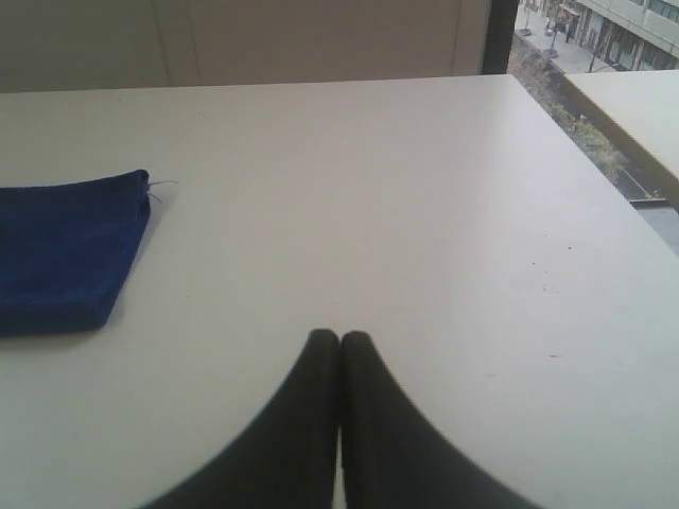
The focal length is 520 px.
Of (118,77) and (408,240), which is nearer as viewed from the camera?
(408,240)

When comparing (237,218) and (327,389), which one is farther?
(237,218)

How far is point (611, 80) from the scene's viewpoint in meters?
0.73

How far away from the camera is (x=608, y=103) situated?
26.03 inches

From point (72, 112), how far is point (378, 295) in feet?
1.60

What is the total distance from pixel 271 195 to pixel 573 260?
0.840 ft

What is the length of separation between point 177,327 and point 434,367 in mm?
166

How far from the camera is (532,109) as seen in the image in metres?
0.62

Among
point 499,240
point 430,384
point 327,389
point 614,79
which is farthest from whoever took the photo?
point 614,79

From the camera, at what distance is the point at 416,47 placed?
3.492ft

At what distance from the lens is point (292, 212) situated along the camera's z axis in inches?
17.79

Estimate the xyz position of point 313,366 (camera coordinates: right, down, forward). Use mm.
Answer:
(-5, 25, 97)

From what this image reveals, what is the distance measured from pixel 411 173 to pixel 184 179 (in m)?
0.22

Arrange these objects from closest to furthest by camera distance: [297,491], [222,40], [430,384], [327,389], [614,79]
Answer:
1. [297,491]
2. [327,389]
3. [430,384]
4. [614,79]
5. [222,40]

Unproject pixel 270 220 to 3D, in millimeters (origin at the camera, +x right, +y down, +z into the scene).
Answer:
(-58, -11, 442)

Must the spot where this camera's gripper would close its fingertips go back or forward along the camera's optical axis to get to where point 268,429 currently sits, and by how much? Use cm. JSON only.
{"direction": "back", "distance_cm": 4.4}

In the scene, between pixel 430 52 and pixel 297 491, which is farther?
pixel 430 52

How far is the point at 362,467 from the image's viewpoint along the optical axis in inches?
2.72

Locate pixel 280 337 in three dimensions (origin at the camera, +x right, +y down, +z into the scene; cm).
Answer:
(-3.7, 6.7, 33.4)

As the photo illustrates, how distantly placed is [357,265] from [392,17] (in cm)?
77.7

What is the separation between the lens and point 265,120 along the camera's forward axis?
0.61 meters

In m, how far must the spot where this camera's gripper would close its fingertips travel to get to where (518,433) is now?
0.20

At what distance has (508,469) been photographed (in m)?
0.26

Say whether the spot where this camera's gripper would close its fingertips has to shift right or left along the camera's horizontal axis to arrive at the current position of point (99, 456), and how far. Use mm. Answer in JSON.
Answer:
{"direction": "left", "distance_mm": 122}

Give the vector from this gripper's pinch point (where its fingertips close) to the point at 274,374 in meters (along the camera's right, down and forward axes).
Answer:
(-0.037, 0.052, 0.189)

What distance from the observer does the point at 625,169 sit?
586 mm

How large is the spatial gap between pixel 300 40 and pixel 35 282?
78.6 cm
